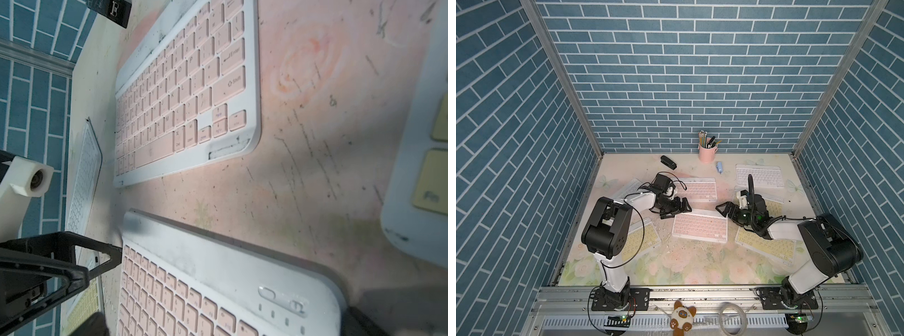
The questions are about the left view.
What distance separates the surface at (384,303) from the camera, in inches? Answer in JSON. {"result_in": 3.4}
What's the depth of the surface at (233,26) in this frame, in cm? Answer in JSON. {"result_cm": 16.1}
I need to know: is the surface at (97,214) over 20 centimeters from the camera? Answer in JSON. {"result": true}
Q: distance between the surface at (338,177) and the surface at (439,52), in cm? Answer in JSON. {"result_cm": 5.1}
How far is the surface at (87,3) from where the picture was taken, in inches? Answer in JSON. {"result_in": 13.9}
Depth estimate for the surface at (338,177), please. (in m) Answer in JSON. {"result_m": 0.105}
